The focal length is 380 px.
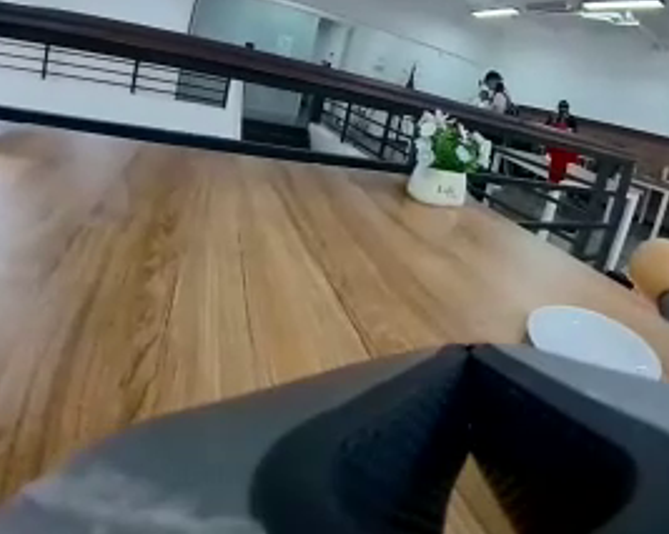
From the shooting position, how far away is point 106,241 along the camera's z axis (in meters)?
0.403

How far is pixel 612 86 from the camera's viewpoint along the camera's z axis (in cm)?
374.3

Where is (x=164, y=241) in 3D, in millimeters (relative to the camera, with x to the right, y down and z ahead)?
(-187, -21, 430)

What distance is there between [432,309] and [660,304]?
22.8cm

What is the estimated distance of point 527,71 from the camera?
4810 mm

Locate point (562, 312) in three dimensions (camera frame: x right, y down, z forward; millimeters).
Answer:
(265, 68, 411)

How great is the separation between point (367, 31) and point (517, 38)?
101.53 inches

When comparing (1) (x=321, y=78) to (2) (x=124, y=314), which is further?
(1) (x=321, y=78)

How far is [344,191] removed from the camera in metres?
0.727

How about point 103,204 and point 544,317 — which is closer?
point 544,317

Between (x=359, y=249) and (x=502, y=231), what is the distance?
1.081 feet

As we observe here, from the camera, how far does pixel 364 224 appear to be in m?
0.596

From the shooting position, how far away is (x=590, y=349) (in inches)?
13.87

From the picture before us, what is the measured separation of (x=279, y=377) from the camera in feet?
0.968

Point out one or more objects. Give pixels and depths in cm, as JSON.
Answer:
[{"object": "plate", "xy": [592, 337], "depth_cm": 37.1}]

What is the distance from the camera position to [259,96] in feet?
18.293

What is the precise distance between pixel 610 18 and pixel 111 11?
22.583 feet

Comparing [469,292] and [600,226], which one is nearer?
[469,292]
